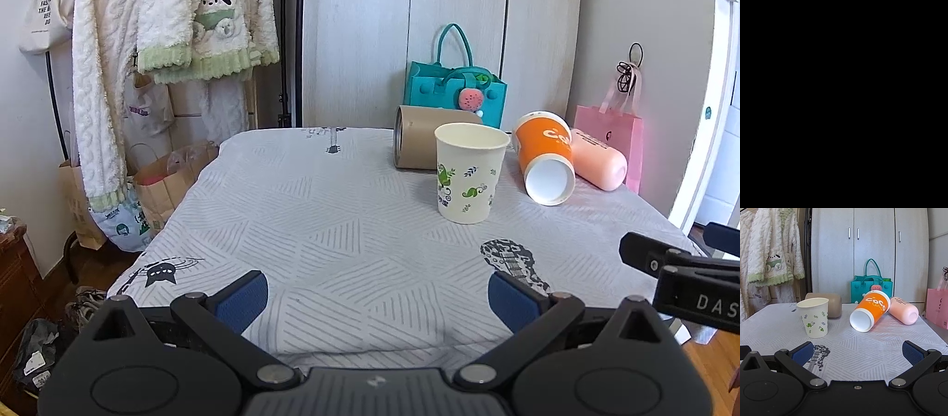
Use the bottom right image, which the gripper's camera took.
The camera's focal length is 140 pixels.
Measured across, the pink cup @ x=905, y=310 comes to 56 millimetres.
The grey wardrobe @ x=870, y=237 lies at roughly 984 millimetres from the camera.
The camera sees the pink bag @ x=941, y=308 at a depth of 842 millimetres.
